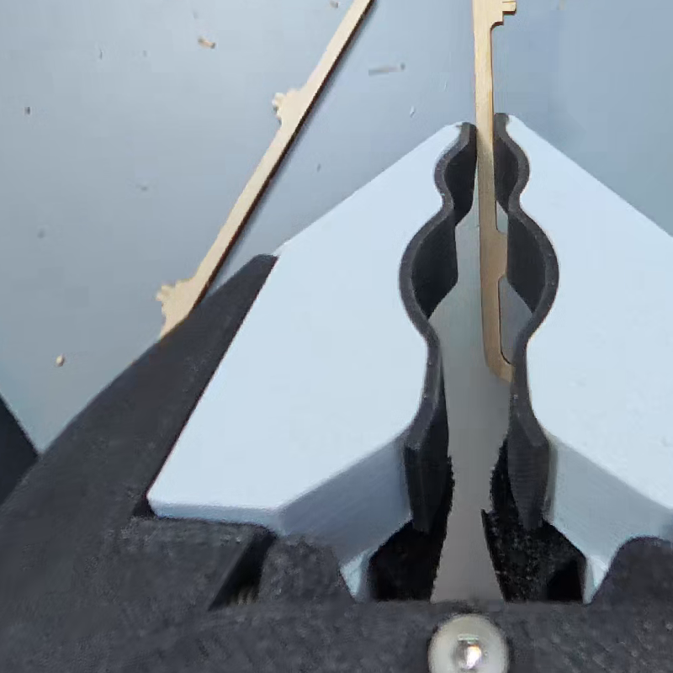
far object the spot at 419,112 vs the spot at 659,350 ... the spot at 419,112
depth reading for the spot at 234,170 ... 18.6 cm
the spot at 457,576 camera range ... 17.0 cm
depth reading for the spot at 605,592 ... 6.0 cm
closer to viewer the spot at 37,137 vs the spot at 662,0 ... the spot at 662,0
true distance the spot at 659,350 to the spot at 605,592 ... 2.9 cm
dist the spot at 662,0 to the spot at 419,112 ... 7.6 cm
